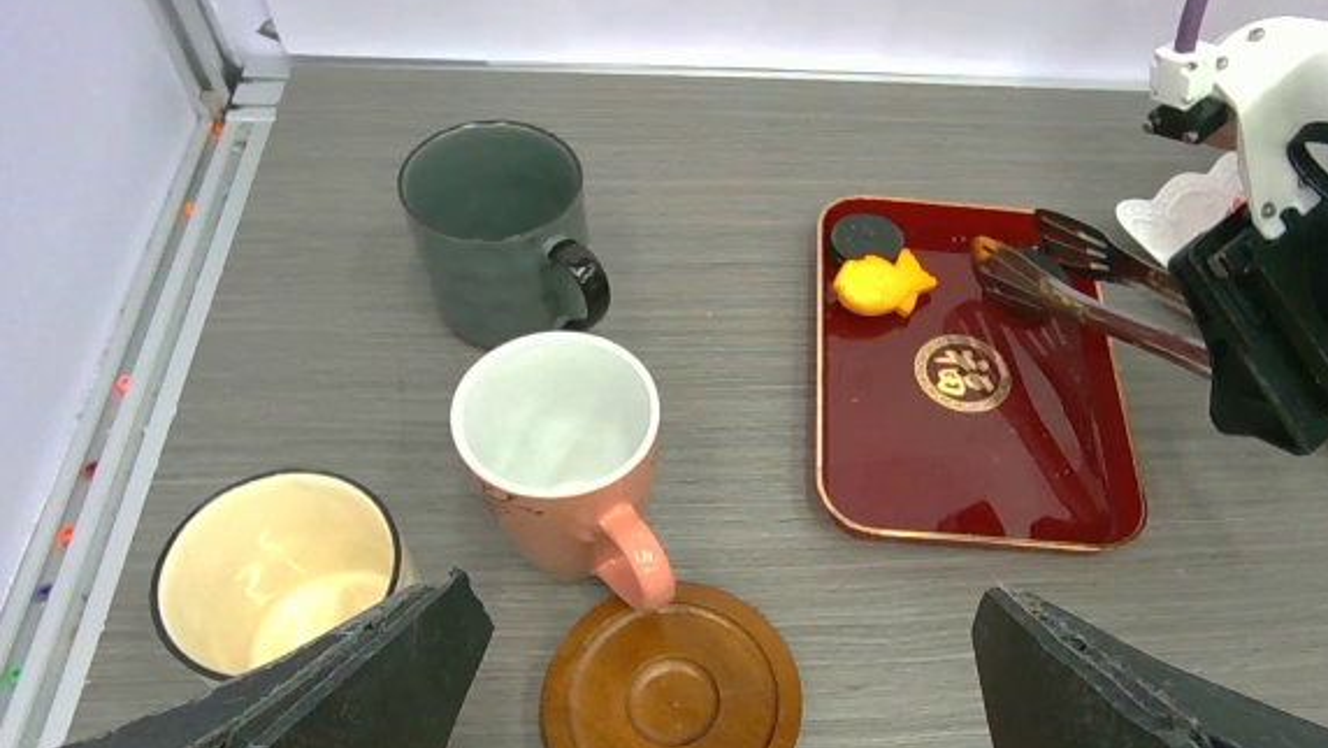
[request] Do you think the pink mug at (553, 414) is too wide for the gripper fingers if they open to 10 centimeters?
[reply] No.
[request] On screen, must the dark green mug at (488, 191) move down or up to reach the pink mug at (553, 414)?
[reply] Down.
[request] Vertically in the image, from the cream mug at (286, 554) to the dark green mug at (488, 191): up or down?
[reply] Up.
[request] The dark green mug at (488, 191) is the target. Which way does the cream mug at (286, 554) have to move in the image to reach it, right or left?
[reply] Right.
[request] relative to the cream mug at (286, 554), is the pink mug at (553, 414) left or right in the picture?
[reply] Right.
